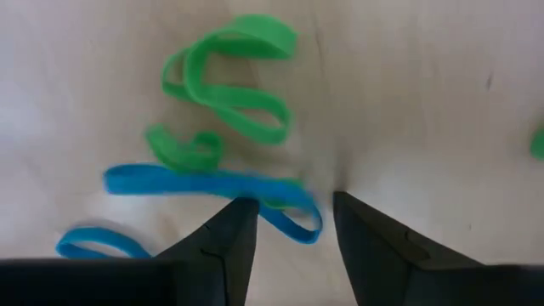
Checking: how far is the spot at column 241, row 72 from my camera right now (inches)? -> 3.2 inches.
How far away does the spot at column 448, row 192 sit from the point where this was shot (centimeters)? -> 9.7 centimeters.
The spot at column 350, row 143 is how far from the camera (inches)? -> 3.5 inches.
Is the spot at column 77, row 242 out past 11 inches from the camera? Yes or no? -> No.
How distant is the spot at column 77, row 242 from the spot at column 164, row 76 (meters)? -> 0.094 meters.
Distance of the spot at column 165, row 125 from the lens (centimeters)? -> 9.1 centimeters.
